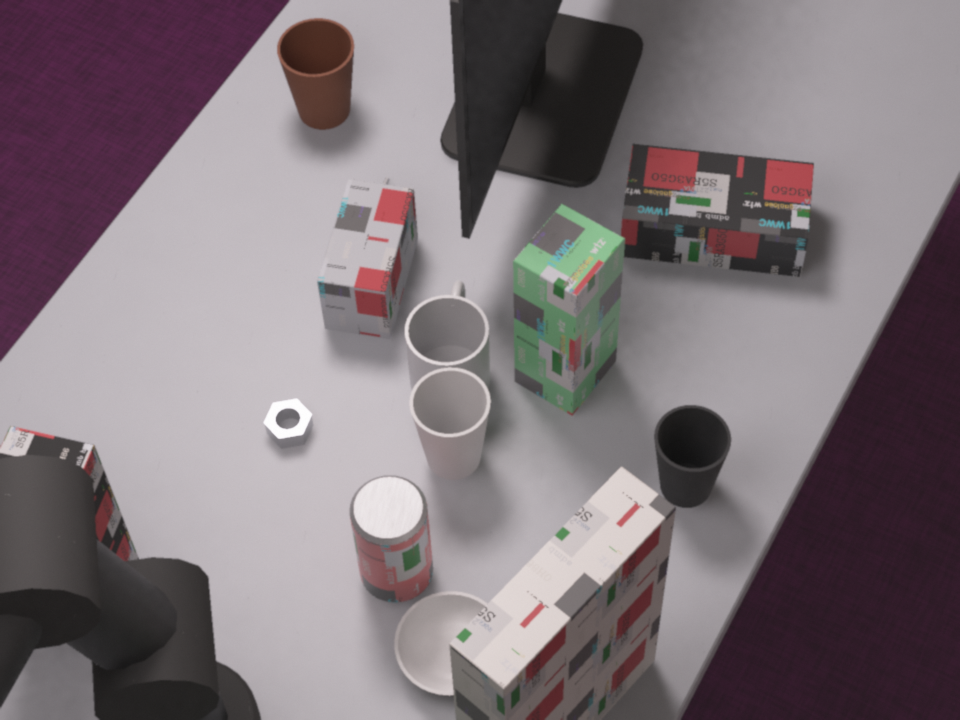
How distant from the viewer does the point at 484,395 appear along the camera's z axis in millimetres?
1683

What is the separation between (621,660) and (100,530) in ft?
1.47

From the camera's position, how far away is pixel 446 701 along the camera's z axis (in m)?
1.63

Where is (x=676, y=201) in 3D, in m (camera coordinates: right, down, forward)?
(0.190, -0.153, 1.827)

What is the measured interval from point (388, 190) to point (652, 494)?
53.6cm

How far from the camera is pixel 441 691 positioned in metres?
1.61

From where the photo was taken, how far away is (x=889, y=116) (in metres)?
1.96

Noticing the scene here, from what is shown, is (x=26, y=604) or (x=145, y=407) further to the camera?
(x=145, y=407)

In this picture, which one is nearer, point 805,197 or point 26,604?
point 26,604

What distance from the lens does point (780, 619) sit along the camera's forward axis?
2.40 meters

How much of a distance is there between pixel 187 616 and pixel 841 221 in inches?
32.17

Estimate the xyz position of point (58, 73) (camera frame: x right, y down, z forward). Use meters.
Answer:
(-0.652, -0.443, 2.921)

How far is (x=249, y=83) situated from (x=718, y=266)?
540 millimetres

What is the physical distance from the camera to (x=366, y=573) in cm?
164.5

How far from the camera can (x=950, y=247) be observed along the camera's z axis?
2.71m

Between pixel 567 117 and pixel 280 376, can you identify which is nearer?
pixel 280 376

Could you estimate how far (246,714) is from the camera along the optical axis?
1.59 metres
